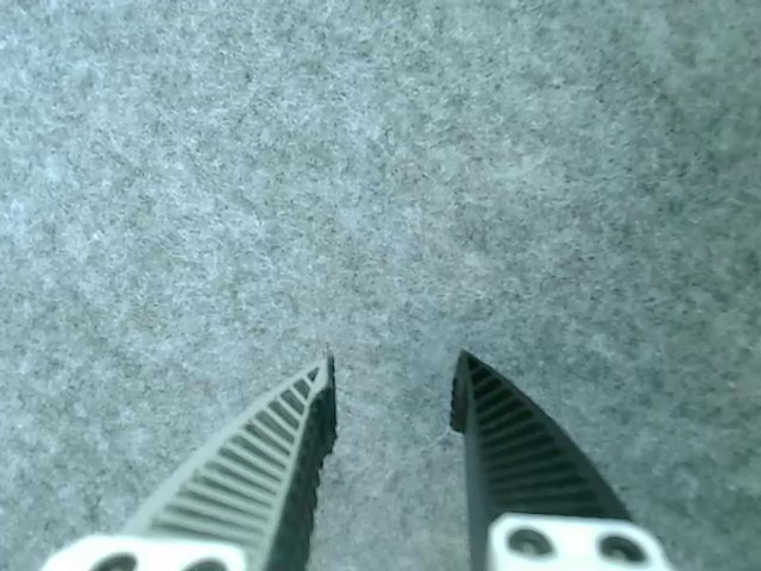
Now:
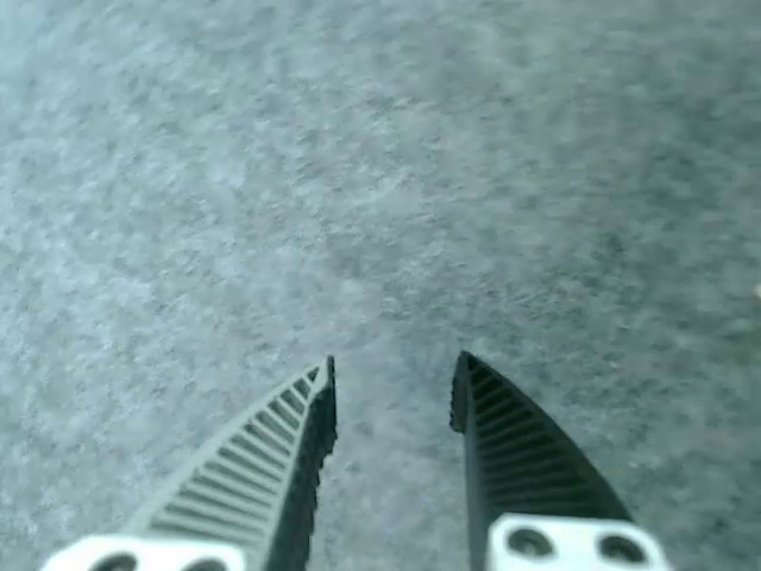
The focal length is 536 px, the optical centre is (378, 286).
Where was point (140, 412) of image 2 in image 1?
[228, 352]
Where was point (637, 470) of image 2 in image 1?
[735, 494]
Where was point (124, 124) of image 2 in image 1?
[263, 51]
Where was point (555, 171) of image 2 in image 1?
[709, 175]
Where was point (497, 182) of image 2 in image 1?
[646, 175]
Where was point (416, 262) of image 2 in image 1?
[545, 245]
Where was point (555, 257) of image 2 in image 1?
[693, 263]
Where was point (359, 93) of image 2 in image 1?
[518, 59]
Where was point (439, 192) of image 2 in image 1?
[583, 175]
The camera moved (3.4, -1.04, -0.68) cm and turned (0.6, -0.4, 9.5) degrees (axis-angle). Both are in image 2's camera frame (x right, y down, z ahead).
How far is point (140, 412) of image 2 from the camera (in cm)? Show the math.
In image 1: (228, 352)
Lens distortion: small
Without the rotation = (228, 352) rotated by (-0.6, 0.4, -9.5) degrees = (245, 381)
Shift in x = 245 - 140 = 105 px
Pixels from centre = 245 - 378 = -133 px
Depth = (focal length * move right - pixels from centre * move ahead) / shift = (536 * 3.4 - (-133) * (-0.68)) / 105 = (1822.4 - 90.44) / 105 = 1731.96 / 105 = 16.5 cm
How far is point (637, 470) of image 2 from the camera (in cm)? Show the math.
In image 1: (735, 494)
Lens distortion: small
Without the rotation = (735, 494) rotated by (-0.6, 0.4, -9.5) degrees = (772, 439)
Shift in x = 772 - 637 = 135 px
Pixels from centre = 772 - 378 = 394 px
Depth = (focal length * move right - pixels from centre * move ahead) / shift = (536 * 3.4 - 394 * (-0.68)) / 135 = (1822.4 - (-267.92)) / 135 = 2090.32 / 135 = 15.5 cm
